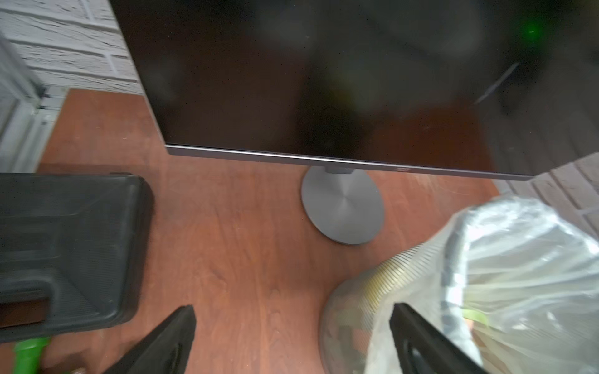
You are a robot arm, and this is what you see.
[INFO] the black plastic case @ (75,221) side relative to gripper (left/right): Left.
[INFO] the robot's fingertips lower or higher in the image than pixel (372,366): Higher.
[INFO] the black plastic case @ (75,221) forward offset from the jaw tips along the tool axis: 0.153 m.
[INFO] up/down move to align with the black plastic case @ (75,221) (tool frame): Down by 0.062 m.
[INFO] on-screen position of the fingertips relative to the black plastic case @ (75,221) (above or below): Below.
